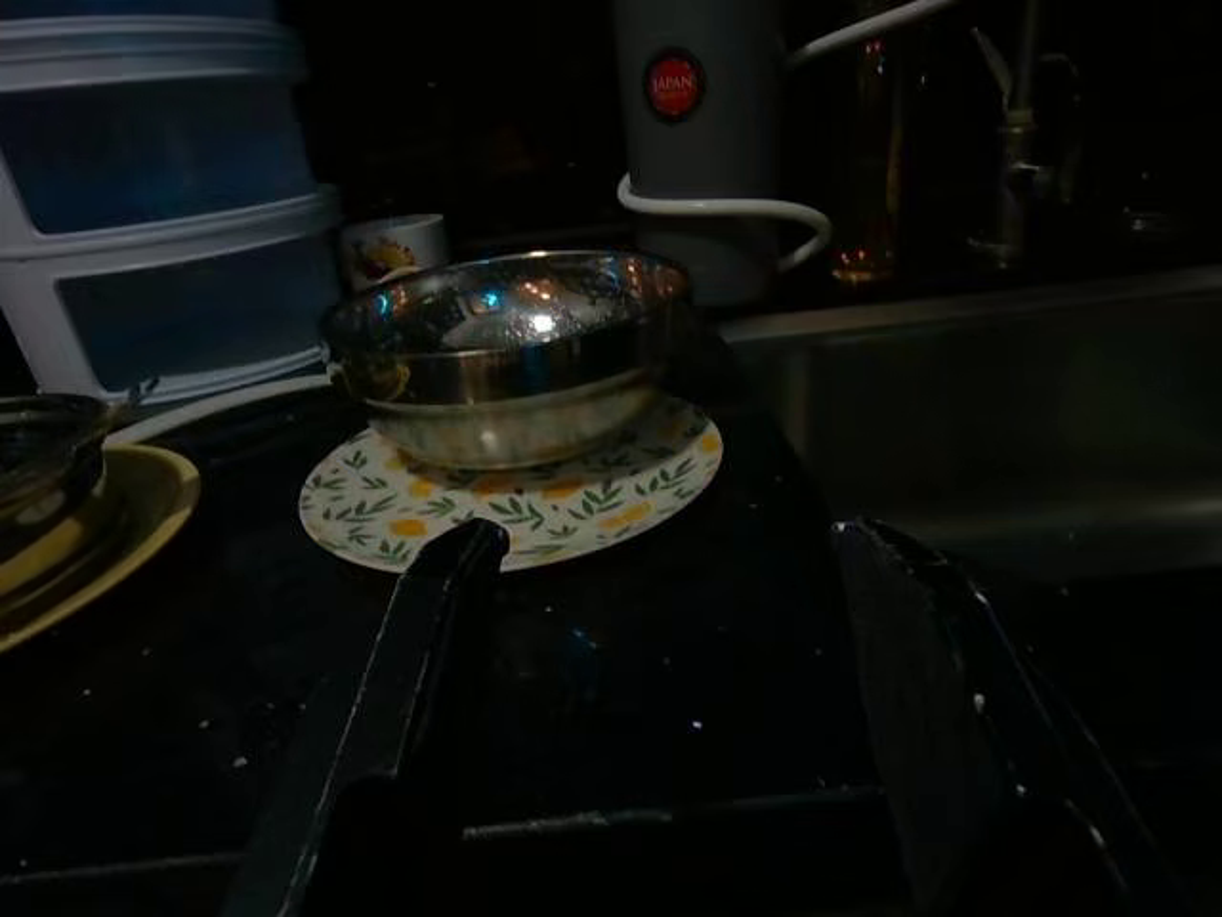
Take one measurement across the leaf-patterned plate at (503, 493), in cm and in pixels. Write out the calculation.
True span ~ 18.1 cm
Edges: (301, 514), (715, 472)
Span in pixels = sqrt((715 - 301)**2 + (514 - 472)**2) = 416 px
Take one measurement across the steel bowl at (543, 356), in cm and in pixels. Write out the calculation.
True span ~ 14.6 cm
Edges: (338, 386), (669, 339)
Span in pixels = sqrt((669 - 338)**2 + (386 - 339)**2) = 334 px
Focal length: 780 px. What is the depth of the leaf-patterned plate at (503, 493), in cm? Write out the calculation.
Depth = focal length * true span / span in pixels = 780 * 18.1 / 416 = 33.9 cm
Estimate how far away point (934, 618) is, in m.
0.080
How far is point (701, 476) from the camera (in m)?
0.335
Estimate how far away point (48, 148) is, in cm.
46.9
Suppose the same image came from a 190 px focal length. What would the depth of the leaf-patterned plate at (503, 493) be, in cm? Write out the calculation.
Depth = focal length * true span / span in pixels = 190 * 18.1 / 416 = 8.3 cm
